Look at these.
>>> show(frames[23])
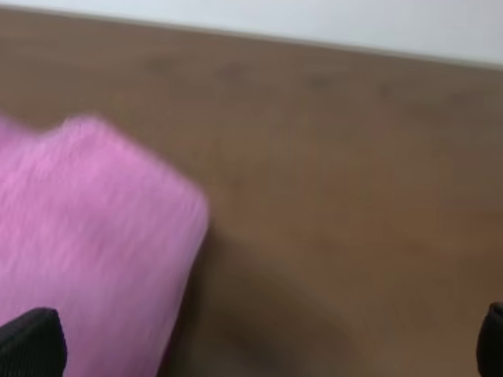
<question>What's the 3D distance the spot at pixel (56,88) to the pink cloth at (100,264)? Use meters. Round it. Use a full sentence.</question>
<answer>The real-world distance between the spot at pixel (56,88) and the pink cloth at (100,264) is approximately 0.29 metres.</answer>
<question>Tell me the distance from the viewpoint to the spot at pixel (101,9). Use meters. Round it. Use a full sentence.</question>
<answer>The z-distance from the camera to the spot at pixel (101,9) is 0.59 metres.</answer>
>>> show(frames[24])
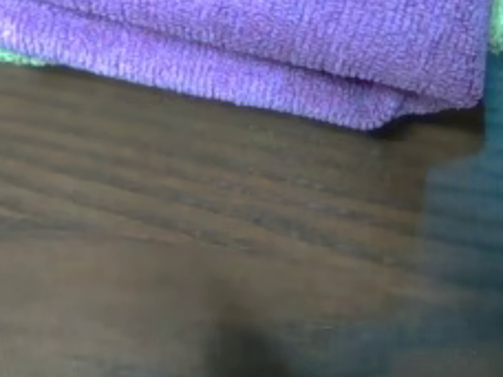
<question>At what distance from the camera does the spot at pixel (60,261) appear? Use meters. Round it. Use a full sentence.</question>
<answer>The spot at pixel (60,261) appears at a camera distance of 0.20 metres.</answer>
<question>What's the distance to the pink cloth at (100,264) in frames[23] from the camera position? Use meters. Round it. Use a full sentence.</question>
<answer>The distance from the camera to the pink cloth at (100,264) in frames[23] comes out to 0.24 metres.</answer>
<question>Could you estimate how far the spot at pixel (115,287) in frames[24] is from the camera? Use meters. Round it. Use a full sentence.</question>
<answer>The camera sees the spot at pixel (115,287) in frames[24] at a depth of 0.20 metres.</answer>
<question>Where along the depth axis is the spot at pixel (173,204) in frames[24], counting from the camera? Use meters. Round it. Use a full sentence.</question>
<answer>From where the picture was taken, the spot at pixel (173,204) in frames[24] is about 0.20 metres away.</answer>
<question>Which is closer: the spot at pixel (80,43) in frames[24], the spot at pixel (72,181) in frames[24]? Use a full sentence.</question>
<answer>Measured from the camera, the closer of the spot at pixel (80,43) in frames[24] and the spot at pixel (72,181) in frames[24] is the spot at pixel (80,43) in frames[24].</answer>
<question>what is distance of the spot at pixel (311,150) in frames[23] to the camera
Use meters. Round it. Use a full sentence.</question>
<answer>From the lens, the spot at pixel (311,150) in frames[23] is about 0.46 metres away.</answer>
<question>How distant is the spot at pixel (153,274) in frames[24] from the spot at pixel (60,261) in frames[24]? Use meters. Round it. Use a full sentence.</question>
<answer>Between the spot at pixel (60,261) in frames[24] and the spot at pixel (153,274) in frames[24], the distance is 0.03 metres.</answer>
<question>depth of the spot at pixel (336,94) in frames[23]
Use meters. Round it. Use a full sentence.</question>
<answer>Seen from the camera, the spot at pixel (336,94) in frames[23] lies at a depth of 0.54 metres.</answer>
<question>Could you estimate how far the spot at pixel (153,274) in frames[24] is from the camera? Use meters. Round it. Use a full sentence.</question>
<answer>The picture puts the spot at pixel (153,274) in frames[24] at a depth of 0.19 metres.</answer>
